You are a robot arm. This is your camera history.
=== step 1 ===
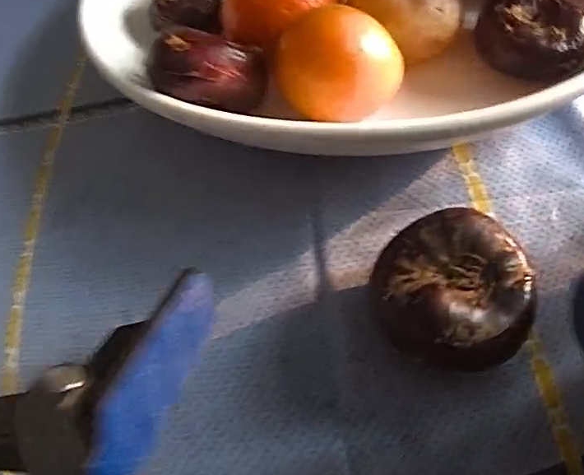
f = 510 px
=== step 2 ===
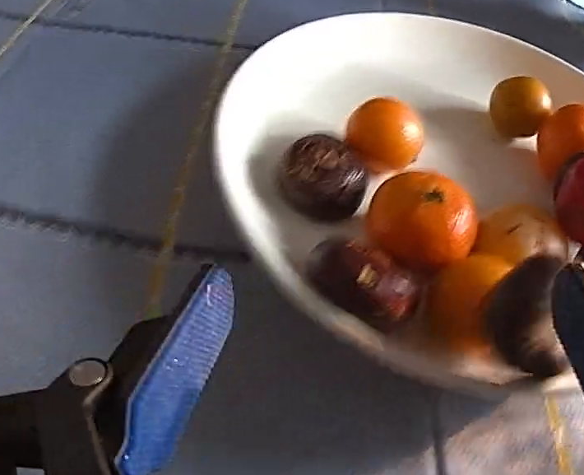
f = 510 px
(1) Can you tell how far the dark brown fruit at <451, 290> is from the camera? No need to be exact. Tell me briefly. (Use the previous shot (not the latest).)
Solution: Looks like 114mm.
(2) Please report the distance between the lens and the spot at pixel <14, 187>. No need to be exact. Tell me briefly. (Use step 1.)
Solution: Somewhere near 189mm.
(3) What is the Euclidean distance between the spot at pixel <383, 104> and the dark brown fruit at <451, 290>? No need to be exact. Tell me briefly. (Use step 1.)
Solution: Around 63mm, point to point.
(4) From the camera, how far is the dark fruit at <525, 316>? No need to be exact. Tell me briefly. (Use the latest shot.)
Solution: 141mm, roughly.
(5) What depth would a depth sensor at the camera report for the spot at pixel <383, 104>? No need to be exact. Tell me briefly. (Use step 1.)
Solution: Depth: 148mm.
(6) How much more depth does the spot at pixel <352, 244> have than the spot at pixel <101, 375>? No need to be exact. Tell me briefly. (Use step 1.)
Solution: The spot at pixel <352, 244> sits 68mm further back.
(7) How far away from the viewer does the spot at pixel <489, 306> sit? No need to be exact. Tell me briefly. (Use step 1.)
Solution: It's roughly 110mm from the lens.
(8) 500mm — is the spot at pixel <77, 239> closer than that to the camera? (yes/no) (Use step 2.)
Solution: yes
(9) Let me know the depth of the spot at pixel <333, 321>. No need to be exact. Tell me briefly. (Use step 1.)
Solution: I'd estimate 139mm.
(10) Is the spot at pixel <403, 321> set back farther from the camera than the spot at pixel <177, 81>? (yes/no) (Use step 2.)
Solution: no
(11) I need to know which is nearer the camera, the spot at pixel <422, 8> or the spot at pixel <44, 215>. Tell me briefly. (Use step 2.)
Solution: The spot at pixel <44, 215>, I think.
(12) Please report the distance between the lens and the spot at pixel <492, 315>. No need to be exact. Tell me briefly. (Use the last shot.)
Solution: It's roughly 152mm from the lens.
